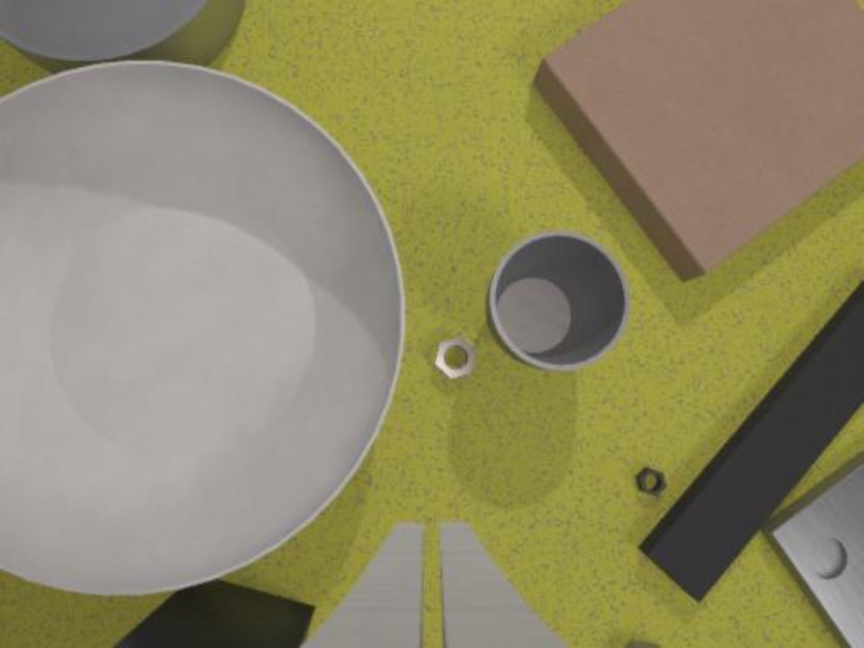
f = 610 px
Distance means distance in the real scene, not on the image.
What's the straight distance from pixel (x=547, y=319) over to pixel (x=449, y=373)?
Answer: 59 millimetres
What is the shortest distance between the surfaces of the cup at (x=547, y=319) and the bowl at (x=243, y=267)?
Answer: 37 millimetres
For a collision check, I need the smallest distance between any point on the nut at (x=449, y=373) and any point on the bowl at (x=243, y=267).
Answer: 35 millimetres
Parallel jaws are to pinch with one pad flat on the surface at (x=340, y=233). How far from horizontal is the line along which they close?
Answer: 51 deg
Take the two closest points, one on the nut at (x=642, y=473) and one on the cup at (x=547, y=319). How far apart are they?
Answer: 74 millimetres
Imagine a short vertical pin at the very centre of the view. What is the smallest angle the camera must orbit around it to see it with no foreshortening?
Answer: 84 deg
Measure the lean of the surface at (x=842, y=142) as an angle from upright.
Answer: 90 deg
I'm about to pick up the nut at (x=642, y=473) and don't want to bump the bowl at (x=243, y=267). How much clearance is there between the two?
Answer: 141 millimetres
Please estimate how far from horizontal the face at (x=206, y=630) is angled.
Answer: 90 deg
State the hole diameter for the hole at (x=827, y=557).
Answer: 21 millimetres
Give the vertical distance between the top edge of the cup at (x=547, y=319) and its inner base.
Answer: 57 millimetres
